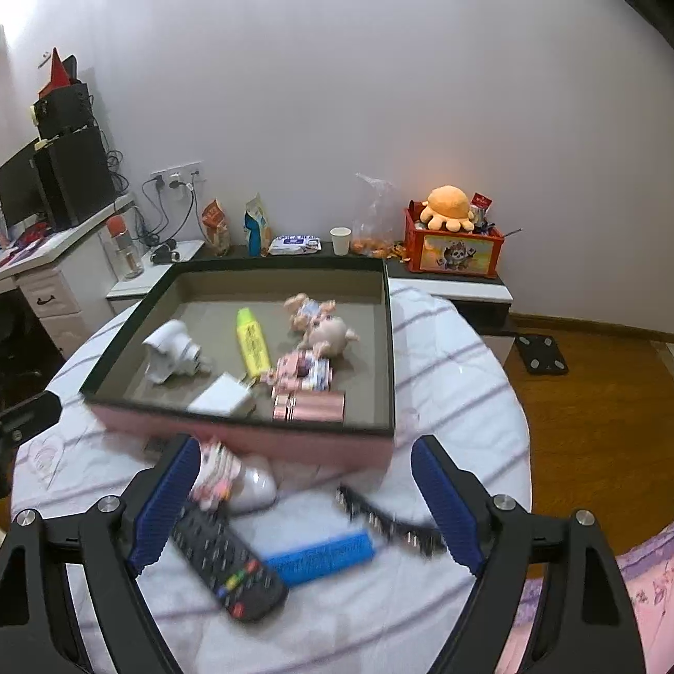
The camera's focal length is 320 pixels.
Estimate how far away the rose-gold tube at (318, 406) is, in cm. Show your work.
Real span ≈ 5.0 cm
Edge pixels: (275, 405), (344, 407)
Span in the image = sqrt((344 - 275)^2 + (407 - 405)^2) = 69 px
Depth = focal length * real span / span in the image = 320 * 5.0 / 69 = 23.2 cm
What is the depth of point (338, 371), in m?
0.31
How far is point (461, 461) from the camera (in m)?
0.23
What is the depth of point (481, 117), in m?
0.76
